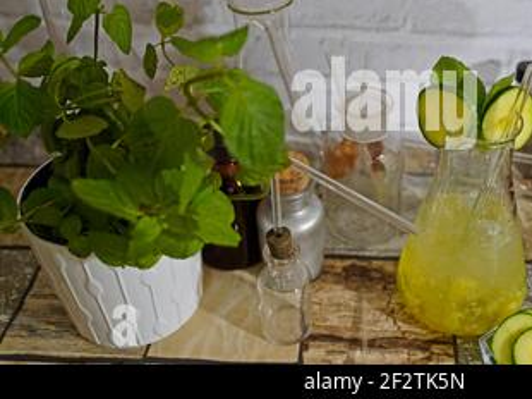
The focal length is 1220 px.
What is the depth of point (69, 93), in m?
0.73
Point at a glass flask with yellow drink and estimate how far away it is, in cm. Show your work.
Position in the image: (467, 215)
Opposite edges: (453, 332), (484, 95)
Size in pixels = sqrt((484 - 453)^2 + (332 - 95)^2) = 239 px
Real size: about 15.8 cm
Distance from the camera = focal length * real size / size in pixels = 1220 * 15.8 / 239 = 80.7 cm
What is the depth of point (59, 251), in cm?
75.2
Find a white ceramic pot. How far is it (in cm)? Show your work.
Position in the image: (120, 293)
Opposite edges: (35, 255), (191, 315)
Size in pixels = sqrt((191 - 35)^2 + (315 - 255)^2) = 167 px
Real size: about 10.8 cm
Distance from the camera = focal length * real size / size in pixels = 1220 * 10.8 / 167 = 78.9 cm
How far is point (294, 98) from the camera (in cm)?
93.6
